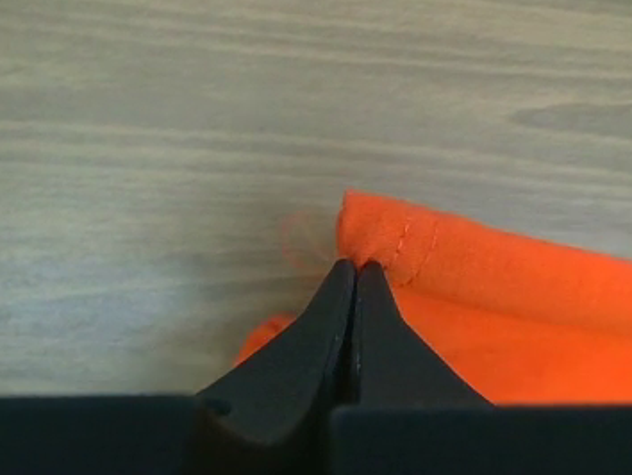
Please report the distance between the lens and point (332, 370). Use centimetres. Point (332, 370) sits about 9.1 cm away.
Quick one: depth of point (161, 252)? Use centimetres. Around 19.8 cm.
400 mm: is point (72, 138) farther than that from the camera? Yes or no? no
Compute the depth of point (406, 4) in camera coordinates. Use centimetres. Looks like 20.9 cm.
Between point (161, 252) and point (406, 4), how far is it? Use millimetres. Around 103 mm.
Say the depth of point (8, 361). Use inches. The camera is 7.6 in from point (8, 361).
